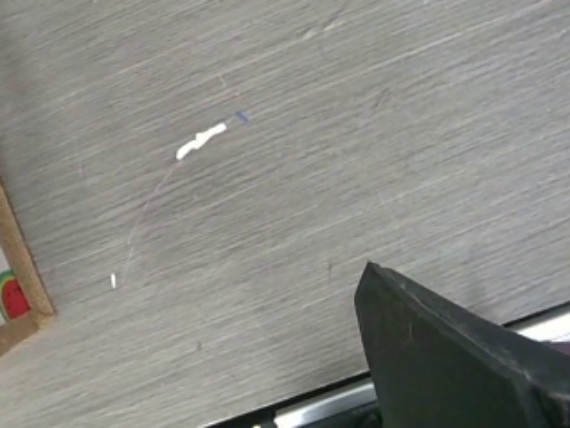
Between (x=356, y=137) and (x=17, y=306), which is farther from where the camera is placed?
(x=356, y=137)

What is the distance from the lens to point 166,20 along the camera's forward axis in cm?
37.4

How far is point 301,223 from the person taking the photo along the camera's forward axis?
0.390m

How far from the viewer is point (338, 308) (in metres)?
0.396

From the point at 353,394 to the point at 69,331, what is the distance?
0.530 feet

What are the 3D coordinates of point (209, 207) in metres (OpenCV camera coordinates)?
(-0.042, -0.003, 0.386)

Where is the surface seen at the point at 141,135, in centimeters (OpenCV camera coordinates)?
(-7.9, -4.3, 38.0)

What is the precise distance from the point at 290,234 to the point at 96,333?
0.400 ft

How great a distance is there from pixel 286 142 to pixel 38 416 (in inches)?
8.26

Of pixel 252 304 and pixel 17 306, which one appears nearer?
pixel 17 306

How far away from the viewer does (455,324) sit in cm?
11.3

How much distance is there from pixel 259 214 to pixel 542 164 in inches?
5.88

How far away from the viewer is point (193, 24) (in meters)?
0.376

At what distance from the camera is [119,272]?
1.266 feet

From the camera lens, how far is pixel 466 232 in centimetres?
39.6

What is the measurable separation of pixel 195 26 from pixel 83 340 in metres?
0.185

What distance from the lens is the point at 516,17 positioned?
1.270ft

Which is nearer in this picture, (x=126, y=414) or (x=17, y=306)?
(x=17, y=306)

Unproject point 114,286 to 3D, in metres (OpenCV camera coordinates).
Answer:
(-0.095, 0.041, 0.387)

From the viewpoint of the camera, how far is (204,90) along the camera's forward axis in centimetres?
38.0

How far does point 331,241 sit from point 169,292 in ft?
0.304
